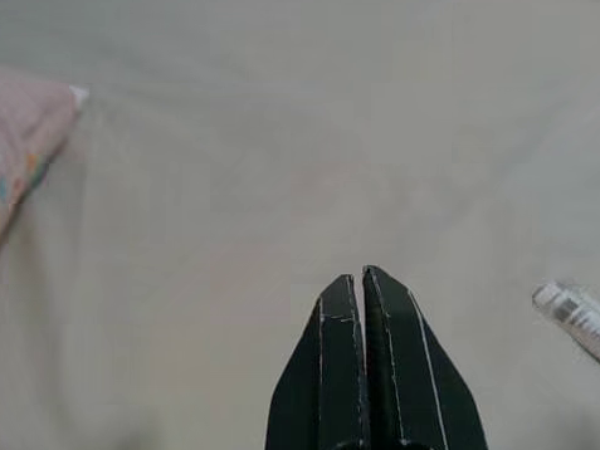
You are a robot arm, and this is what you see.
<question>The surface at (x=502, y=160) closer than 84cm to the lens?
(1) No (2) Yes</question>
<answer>2</answer>
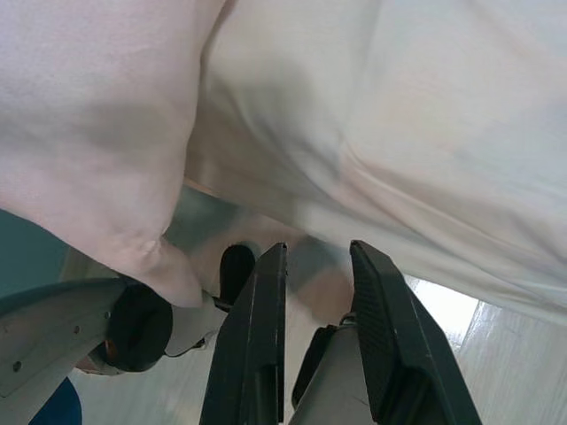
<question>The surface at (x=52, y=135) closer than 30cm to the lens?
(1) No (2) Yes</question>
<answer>2</answer>
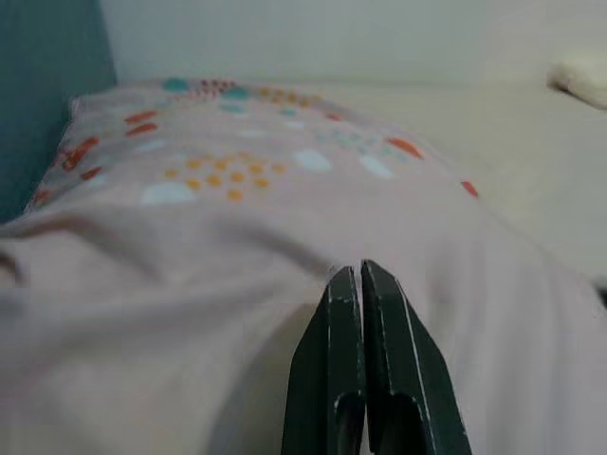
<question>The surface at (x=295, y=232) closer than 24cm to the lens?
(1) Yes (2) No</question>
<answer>1</answer>
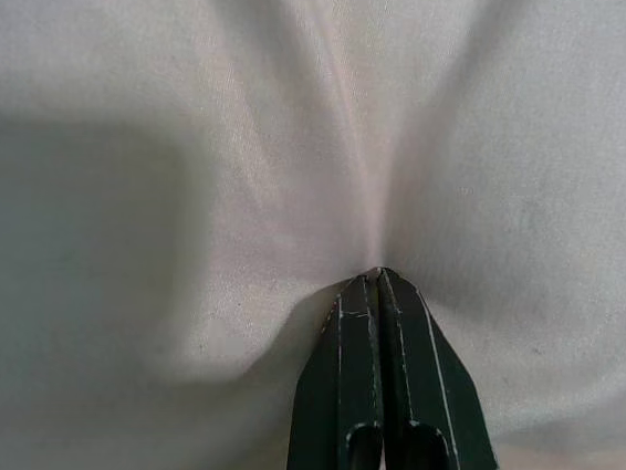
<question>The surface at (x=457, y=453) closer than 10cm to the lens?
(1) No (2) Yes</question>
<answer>2</answer>
